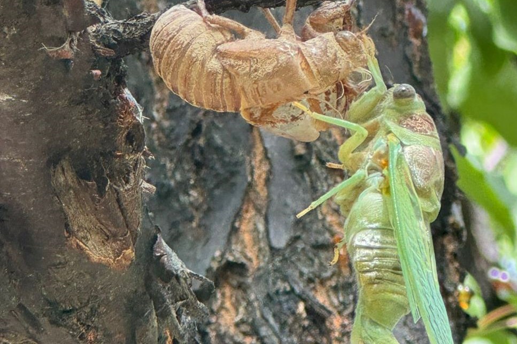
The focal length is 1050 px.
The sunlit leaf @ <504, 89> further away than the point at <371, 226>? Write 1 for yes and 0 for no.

1

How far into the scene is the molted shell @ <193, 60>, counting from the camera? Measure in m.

0.133 meters

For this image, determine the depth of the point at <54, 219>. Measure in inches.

5.3 inches

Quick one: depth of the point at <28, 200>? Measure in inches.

5.2 inches

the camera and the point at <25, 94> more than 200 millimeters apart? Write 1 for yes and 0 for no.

0

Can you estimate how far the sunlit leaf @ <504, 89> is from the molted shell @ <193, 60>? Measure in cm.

11.5 centimeters

